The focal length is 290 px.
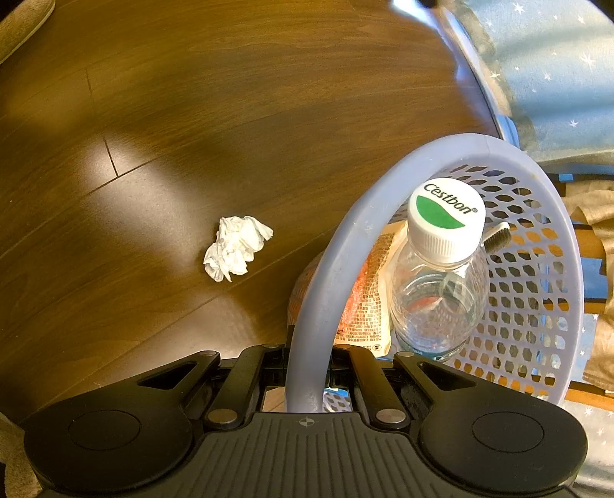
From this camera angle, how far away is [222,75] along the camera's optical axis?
9.22 inches

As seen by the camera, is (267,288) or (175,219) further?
(267,288)

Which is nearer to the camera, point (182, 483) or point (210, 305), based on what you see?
point (182, 483)

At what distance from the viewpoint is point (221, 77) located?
234 millimetres

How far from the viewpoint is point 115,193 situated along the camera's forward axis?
0.195 meters

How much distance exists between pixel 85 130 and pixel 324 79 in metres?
0.274

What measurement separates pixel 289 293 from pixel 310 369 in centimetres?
19.7

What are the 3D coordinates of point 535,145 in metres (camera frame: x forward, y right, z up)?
(0.485, 0.556, 0.296)

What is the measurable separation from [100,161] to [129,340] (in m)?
0.158

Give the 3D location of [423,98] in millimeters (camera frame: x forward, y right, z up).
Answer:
(398, 195, 287)

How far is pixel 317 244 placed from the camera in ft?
0.977

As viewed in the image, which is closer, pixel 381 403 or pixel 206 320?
pixel 381 403

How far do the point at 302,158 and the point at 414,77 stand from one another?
11.94 inches

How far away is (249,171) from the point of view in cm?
25.7

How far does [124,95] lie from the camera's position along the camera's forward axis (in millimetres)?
187

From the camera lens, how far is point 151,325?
21.5 cm

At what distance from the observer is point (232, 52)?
9.31 inches
